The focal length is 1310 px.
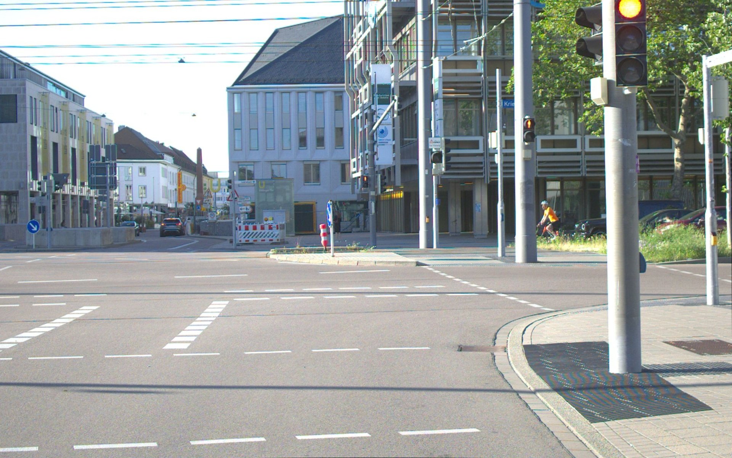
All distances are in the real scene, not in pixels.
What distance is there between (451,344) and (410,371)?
2.25 meters

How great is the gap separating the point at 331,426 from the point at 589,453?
1882 mm

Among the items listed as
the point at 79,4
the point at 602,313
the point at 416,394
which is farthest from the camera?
the point at 79,4

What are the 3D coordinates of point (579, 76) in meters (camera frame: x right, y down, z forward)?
(9.63, -6.54, 58.22)

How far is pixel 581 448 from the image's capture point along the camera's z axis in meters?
8.21

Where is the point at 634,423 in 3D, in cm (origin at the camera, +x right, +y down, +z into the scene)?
(187, 136, 901)

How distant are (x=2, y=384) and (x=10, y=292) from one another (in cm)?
1205

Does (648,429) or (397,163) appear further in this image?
(397,163)

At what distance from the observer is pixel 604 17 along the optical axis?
5669cm

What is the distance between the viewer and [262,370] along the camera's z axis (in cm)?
1203

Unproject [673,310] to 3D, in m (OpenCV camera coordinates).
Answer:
(4.28, 1.18, 18.06)

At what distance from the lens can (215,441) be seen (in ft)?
27.7

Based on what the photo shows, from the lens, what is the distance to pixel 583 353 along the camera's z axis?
43.2 feet

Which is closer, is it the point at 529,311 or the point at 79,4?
the point at 529,311

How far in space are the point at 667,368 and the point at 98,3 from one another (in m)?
24.8

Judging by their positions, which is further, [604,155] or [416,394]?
[604,155]

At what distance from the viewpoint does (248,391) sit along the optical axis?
34.8ft

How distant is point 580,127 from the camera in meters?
67.6

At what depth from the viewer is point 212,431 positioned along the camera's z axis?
28.5 feet

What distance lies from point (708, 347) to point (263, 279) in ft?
42.0

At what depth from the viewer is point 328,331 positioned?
1539 cm

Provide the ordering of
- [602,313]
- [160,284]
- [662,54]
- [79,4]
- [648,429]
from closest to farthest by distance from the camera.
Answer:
[648,429]
[602,313]
[160,284]
[79,4]
[662,54]

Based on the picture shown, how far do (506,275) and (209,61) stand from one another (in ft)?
47.5
